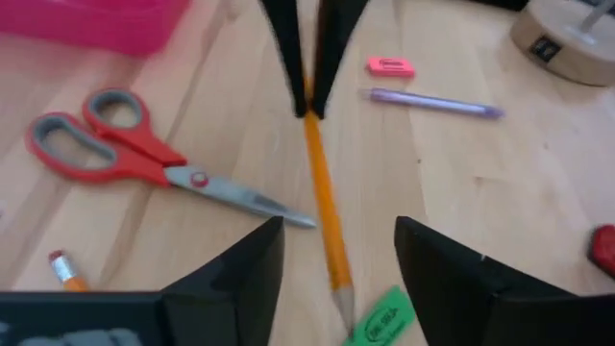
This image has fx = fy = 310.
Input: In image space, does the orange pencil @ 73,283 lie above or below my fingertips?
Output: below
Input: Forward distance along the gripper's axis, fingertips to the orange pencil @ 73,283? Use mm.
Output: approximately 32 mm
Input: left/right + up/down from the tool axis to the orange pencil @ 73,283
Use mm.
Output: left: 131 mm / down: 52 mm
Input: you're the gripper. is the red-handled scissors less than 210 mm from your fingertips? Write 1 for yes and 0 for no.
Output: 1
